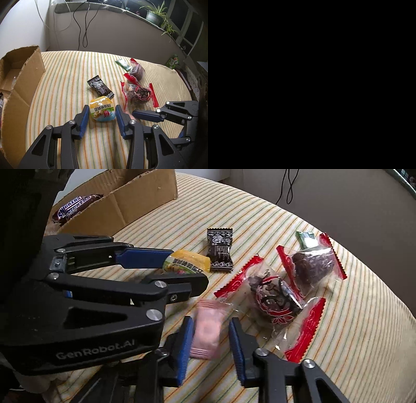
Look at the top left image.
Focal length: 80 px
At what distance from the camera does point 116,61 appear (centimeters)? Digits only.
Answer:
21.9
At what distance from the camera does the striped cloth at 65,91 appear (centimeters)? Digits only.
Answer:
13.5
At what distance from the camera does the yellow egg snack at 102,110 appear (centimeters)? Digits only.
Answer:
11.1
